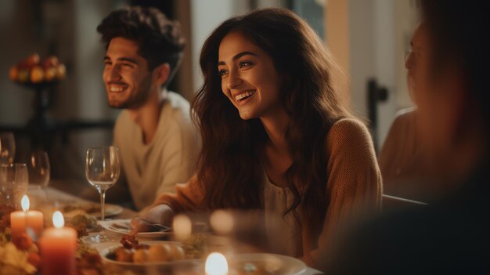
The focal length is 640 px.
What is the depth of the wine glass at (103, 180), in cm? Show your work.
Endpoints: (102, 146), (102, 240)
Physical size: about 23.2 cm
Size in the image = 240 - 146 = 94 px
Depth = focal length * physical size / size in the image = 640 * 23.2 / 94 = 158.0 cm
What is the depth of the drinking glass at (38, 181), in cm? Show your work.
Endpoints: (37, 150), (41, 204)
Physical size: about 15.3 cm
Size in the image = sqrt((41 - 37)^2 + (204 - 150)^2) = 54 px
Depth = focal length * physical size / size in the image = 640 * 15.3 / 54 = 181.3 cm
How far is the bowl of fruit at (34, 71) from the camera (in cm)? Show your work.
Endpoints: (8, 71), (66, 71)
Physical size: about 36.9 cm
Size in the image = 66 - 8 = 58 px
Depth = focal length * physical size / size in the image = 640 * 36.9 / 58 = 407.2 cm
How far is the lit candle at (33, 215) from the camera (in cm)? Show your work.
Endpoints: (25, 194), (36, 238)
Physical size: about 9.1 cm
Size in the image = sqrt((36 - 25)^2 + (238 - 194)^2) = 45 px
Depth = focal length * physical size / size in the image = 640 * 9.1 / 45 = 129.4 cm
